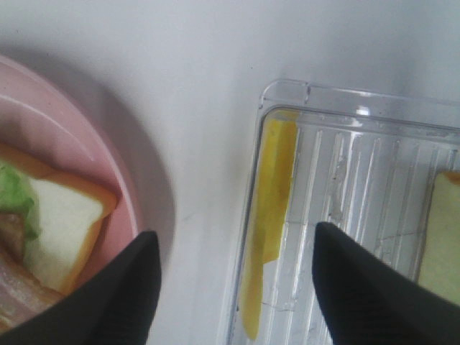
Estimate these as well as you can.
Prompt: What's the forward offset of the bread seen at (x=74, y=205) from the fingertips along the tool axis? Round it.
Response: 6cm

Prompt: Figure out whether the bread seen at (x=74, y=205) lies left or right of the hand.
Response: Left

